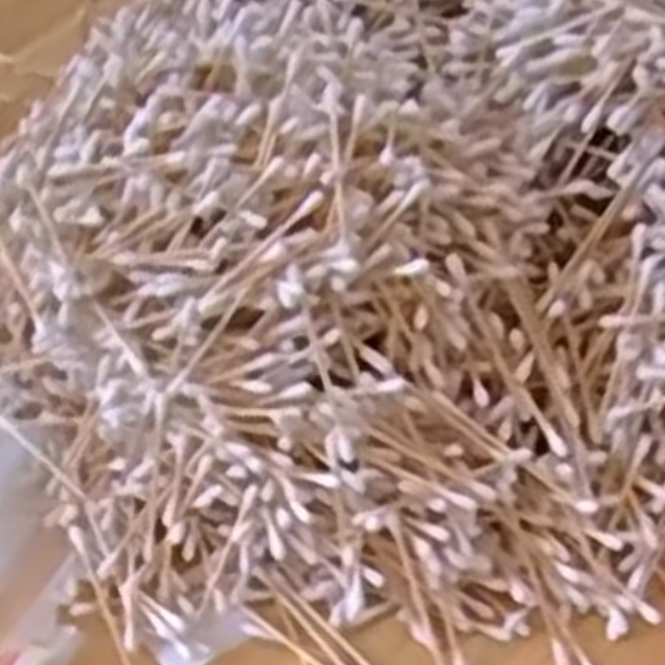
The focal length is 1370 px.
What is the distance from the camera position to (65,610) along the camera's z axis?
51.6cm

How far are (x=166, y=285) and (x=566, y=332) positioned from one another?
6.51 inches

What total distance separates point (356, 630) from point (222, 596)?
5.3 cm

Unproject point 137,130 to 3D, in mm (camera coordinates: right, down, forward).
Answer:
(-75, -77, 525)

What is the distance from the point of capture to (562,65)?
0.566 metres

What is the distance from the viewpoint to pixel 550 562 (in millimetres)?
521

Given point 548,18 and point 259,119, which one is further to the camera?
point 548,18

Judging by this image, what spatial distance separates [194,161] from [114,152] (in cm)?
4.4

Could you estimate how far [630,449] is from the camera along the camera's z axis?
54.5 cm

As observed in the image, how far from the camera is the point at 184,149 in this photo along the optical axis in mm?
514

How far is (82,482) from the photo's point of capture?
543mm

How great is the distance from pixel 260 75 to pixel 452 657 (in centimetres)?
23.1

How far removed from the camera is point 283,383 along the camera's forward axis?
500 mm

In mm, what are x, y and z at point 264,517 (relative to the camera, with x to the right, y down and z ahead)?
(-25, 68, 503)

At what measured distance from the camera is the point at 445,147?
1.785 feet

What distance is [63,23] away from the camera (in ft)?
2.833

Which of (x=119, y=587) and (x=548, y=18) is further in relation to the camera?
(x=548, y=18)

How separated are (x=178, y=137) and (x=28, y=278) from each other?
0.255ft

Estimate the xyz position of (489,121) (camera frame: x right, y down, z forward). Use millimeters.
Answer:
(65, -87, 595)

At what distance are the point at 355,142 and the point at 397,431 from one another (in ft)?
0.358
